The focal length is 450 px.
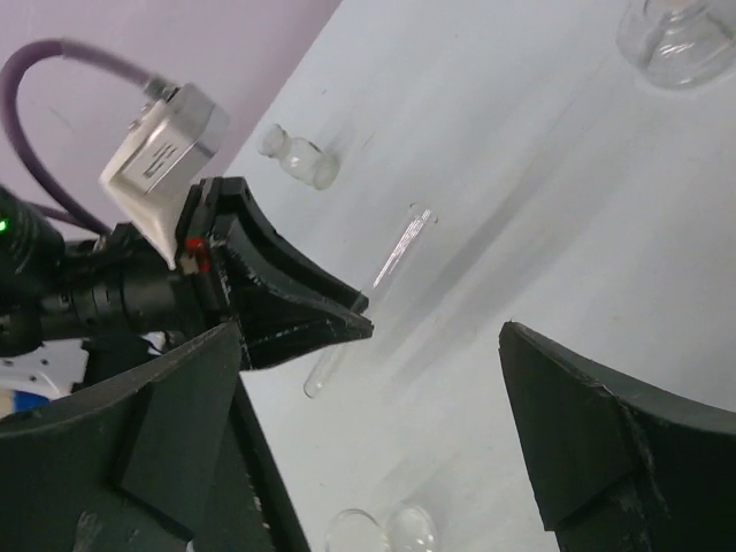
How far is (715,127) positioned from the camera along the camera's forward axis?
0.31 meters

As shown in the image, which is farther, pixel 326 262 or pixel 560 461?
pixel 326 262

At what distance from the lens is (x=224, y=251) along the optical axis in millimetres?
222

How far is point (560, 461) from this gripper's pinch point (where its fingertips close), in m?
0.07

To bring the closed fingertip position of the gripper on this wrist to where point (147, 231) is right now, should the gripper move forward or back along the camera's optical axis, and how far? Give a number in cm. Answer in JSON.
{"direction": "forward", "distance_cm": 5.4}

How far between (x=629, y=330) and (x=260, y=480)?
0.40 metres

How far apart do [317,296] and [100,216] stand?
603 mm

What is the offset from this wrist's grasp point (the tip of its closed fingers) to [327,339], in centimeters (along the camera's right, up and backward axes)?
(-2.8, -2.2, -13.8)

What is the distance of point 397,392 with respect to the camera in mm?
409

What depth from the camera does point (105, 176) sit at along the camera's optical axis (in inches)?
7.36

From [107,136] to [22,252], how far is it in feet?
1.79

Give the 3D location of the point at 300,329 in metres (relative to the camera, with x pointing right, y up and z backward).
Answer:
(-0.044, -0.031, -0.276)

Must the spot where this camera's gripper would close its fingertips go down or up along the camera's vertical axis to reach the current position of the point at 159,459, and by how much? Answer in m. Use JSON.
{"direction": "down", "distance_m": 0.020}

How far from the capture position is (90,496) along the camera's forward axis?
70mm

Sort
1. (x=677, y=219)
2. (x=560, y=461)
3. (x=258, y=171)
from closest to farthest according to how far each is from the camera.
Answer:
(x=560, y=461) < (x=677, y=219) < (x=258, y=171)

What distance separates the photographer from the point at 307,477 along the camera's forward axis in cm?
44.6

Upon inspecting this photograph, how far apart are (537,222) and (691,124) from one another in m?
0.12

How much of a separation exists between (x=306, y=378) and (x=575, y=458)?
1.356 ft

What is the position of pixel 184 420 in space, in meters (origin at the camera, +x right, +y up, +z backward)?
(-0.044, -0.033, -0.105)

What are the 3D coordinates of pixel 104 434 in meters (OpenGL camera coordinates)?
(-0.045, -0.026, -0.074)

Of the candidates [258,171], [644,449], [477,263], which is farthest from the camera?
[258,171]

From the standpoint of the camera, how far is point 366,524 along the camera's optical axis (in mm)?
390

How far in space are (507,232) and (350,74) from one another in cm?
34.0

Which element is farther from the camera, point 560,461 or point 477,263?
point 477,263

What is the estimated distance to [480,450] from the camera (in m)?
0.35

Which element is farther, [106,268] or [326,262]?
[326,262]

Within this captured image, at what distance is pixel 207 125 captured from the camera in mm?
191
